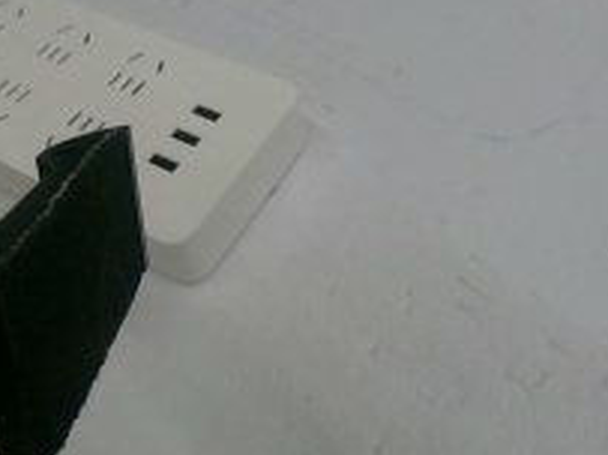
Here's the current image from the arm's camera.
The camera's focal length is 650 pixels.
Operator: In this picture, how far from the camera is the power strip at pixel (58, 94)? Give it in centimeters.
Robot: 27.1 centimeters
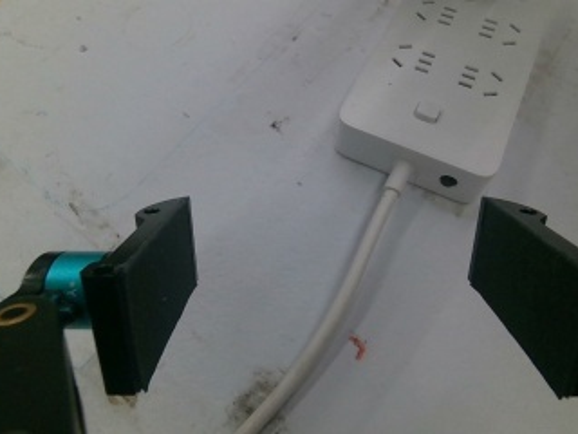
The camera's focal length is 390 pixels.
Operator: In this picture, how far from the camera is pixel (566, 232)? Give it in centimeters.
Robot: 20.7 centimeters
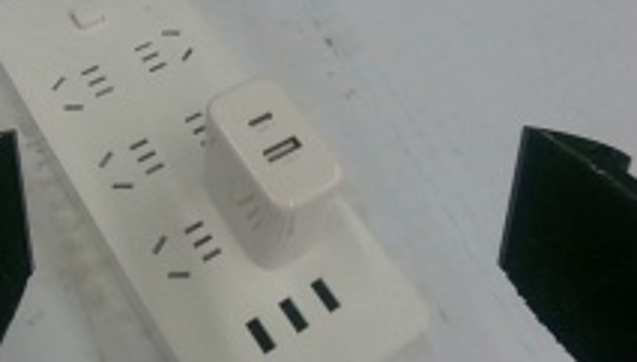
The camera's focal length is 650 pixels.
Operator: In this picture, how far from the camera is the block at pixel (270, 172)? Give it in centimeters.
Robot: 19.8 centimeters
